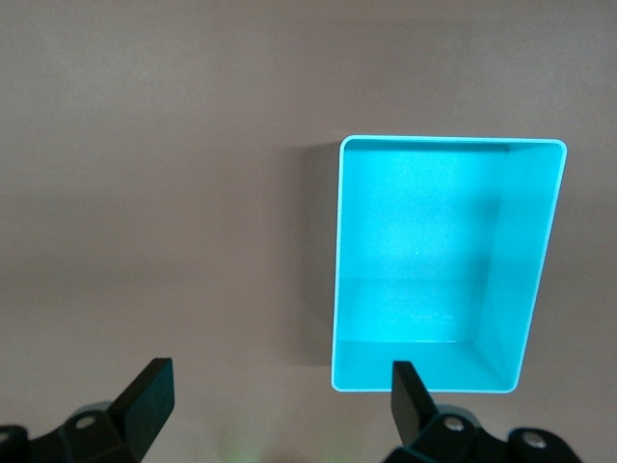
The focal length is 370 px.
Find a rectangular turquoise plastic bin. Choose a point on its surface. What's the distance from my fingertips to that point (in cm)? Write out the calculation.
Where the fingertips would meet: pixel (286, 368), depth ≈ 16.4 cm
Rectangular turquoise plastic bin: pixel (446, 217), depth ≈ 51.0 cm
Ahead = object depth - fingertip depth = 51.0 - 16.4 = 34.6 cm
Right of the fingertips ≈ 19.7 cm
Down from the fingertips ≈ -8.1 cm
Distance = √(ahead² + right² + down²) = √(34.6² + 19.7² + (-8.1)²) = 40.6 cm
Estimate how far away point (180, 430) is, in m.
0.616
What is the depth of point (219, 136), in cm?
48.3
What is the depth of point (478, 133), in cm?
47.9
